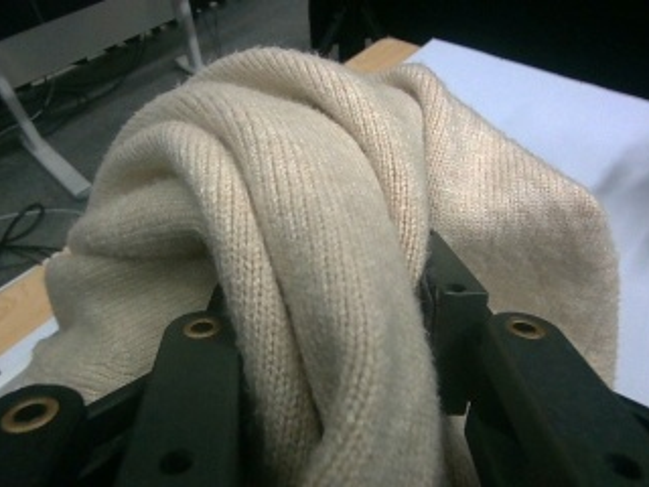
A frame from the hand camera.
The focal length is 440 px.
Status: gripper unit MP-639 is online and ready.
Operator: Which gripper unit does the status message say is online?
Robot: Unit MP-639
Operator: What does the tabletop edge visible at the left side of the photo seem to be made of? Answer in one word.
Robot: Wood
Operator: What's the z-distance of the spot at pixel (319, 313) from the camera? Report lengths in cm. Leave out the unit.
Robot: 7
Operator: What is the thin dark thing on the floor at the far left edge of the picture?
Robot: It is a black cable.
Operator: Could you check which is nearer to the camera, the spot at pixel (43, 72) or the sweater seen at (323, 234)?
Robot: sweater seen at (323, 234)
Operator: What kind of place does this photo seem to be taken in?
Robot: An office or lab
